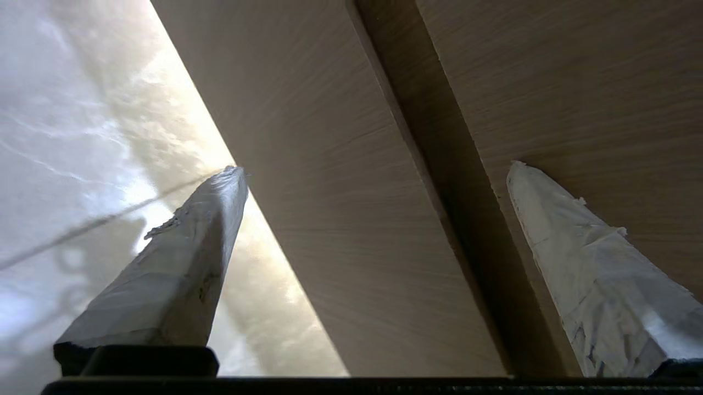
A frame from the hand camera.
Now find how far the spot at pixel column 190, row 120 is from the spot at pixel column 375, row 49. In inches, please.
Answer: About 19.1 inches apart.
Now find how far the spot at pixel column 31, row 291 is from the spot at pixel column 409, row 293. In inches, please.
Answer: About 19.8 inches apart.
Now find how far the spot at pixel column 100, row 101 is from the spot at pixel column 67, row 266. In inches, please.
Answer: About 9.1 inches apart.
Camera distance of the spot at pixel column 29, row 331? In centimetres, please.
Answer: I'd estimate 43.8 centimetres.
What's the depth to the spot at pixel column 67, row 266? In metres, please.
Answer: I'd say 0.461 metres.
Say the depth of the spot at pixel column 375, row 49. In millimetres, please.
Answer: Around 151 millimetres.
